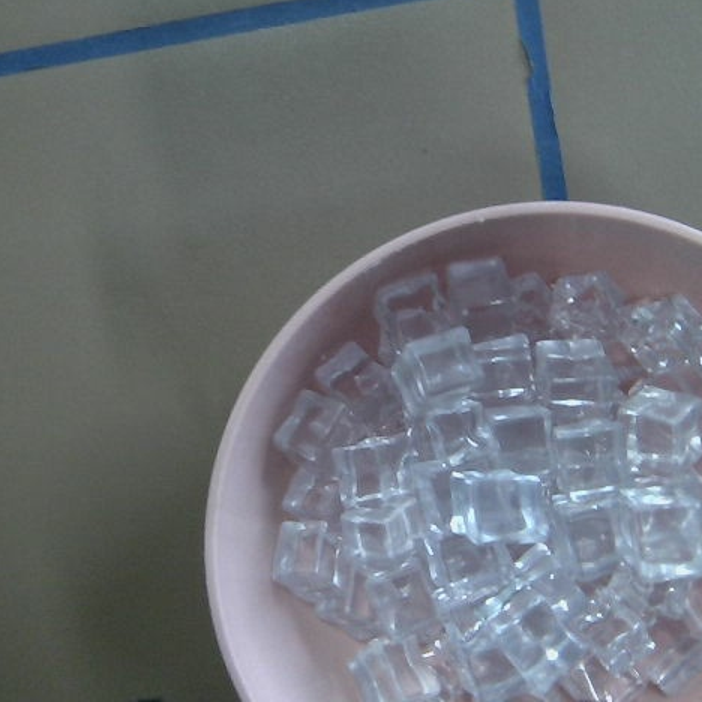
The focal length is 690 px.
The span of the ice at [497, 506] from edge to edge is 29 mm.
The scene depth at the pink bowl at [284, 656] is 238 mm.
